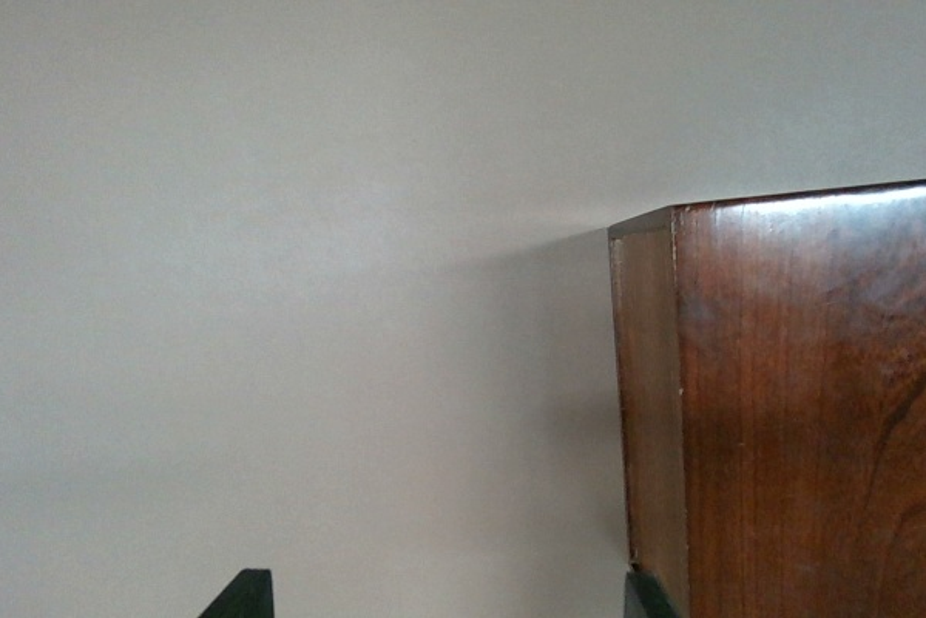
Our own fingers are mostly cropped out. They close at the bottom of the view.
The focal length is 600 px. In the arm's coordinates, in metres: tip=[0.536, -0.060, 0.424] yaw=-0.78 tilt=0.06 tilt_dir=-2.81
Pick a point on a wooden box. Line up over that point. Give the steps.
Wooden box: pixel (795, 331)
Going straight down, the gripper lands at: (488, 377)
Offset right in the picture ≈ 0.195 m
Offset up in the picture ≈ 0.056 m
Picture right, in the arm's axes = (cos(yaw), sin(yaw)) = (cos(-0.78), sin(-0.78)) = (0.711, -0.703)
Picture up, in the arm's axes = (-sin(yaw), cos(yaw)) = (0.703, 0.711)
Move = offset right × picture right + offset up × picture up = 0.195 × (0.711, -0.703) + 0.056 × (0.703, 0.711) = (0.178, -0.097) m
Target = tip + move = (0.536, -0.060) + (0.178, -0.097) = (0.714, -0.157) m
Distance to move = √(0.178² + (-0.097)²) = 0.203 m
Lined up before the move (within 0.02 m)? 0.203 ≥ 0.02, so no
